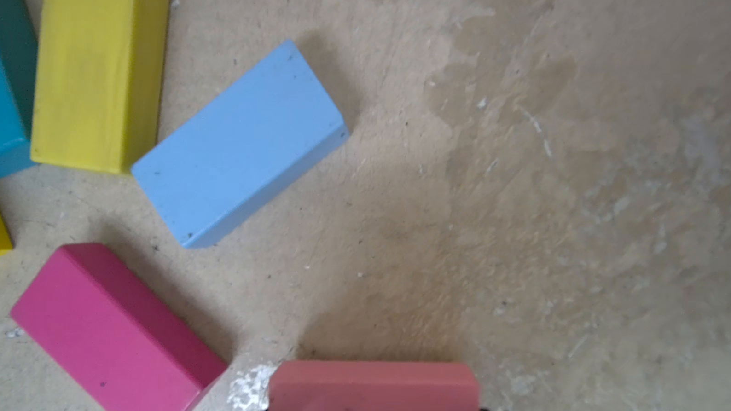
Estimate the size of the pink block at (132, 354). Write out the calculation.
True size ≈ 6.2 cm
Opposite edges: (43, 266), (189, 410)
Size in pixels = sqrt((189 - 43)^2 + (410 - 266)^2) = 205 px
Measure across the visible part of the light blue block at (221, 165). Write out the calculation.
True size ≈ 6.1 cm
Opposite edges: (159, 214), (322, 86)
Size in pixels = sqrt((322 - 159)^2 + (214 - 86)^2) = 207 px
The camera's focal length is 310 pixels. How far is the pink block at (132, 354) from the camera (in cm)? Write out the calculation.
Distance = focal length * true size / size in pixels = 310 * 6.2 / 205 = 9.4 cm
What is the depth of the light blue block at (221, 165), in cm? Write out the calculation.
Distance = focal length * true size / size in pixels = 310 * 6.1 / 207 = 9.1 cm
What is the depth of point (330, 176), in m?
0.106
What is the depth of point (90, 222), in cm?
11.0
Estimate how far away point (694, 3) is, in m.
0.099
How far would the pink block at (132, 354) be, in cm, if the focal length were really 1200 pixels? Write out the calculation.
Distance = focal length * true size / size in pixels = 1200 * 6.2 / 205 = 36.3 cm
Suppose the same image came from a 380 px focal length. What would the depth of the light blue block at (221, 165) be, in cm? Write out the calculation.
Distance = focal length * true size / size in pixels = 380 * 6.1 / 207 = 11.2 cm
